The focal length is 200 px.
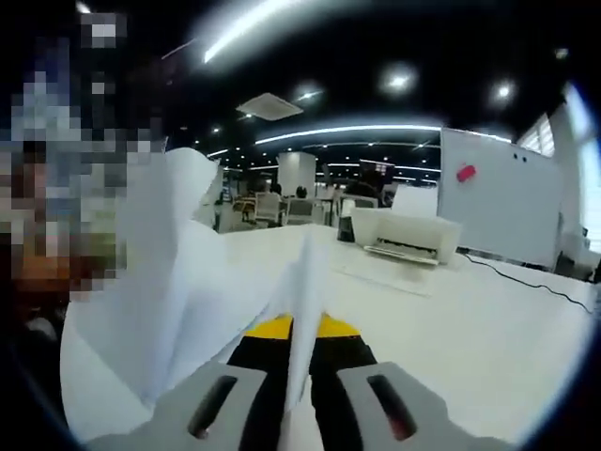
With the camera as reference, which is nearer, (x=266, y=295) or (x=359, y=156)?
(x=266, y=295)

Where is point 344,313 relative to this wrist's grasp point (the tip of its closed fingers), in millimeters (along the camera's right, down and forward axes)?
(57, 80, 163)

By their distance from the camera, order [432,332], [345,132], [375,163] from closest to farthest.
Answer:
[432,332] < [375,163] < [345,132]

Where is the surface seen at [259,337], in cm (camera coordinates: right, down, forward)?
(-2.0, 5.3, 8.5)

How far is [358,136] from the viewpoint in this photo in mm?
4682

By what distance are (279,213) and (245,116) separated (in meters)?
2.244

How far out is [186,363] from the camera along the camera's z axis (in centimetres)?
14.8

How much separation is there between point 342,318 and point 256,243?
0.455m

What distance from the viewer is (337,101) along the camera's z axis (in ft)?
9.846

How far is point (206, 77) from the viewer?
2.115 m

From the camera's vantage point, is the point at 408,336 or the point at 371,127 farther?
the point at 371,127

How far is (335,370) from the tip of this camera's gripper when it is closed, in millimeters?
65

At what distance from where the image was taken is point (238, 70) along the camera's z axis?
82.68 inches

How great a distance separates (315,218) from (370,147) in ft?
10.803

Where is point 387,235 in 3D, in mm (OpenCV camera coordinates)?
(323, 25, 694)

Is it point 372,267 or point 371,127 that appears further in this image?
point 371,127

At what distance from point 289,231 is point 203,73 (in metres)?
2.936

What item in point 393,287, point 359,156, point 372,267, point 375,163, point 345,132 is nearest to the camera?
point 393,287

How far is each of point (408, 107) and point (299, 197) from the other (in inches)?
105.85

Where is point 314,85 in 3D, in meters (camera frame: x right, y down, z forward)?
(0.205, -2.293, 2.553)

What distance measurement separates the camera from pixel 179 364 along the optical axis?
14.3cm

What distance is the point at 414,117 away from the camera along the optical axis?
119.35 inches

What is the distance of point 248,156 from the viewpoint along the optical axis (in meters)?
5.002

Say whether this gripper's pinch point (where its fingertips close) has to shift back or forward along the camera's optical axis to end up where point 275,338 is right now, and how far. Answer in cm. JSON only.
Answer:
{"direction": "back", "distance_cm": 4.2}

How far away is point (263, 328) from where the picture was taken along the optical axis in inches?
3.66

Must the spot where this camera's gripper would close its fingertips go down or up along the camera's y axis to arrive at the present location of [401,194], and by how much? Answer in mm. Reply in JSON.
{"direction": "up", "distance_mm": 224}

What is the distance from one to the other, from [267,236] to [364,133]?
4.692m
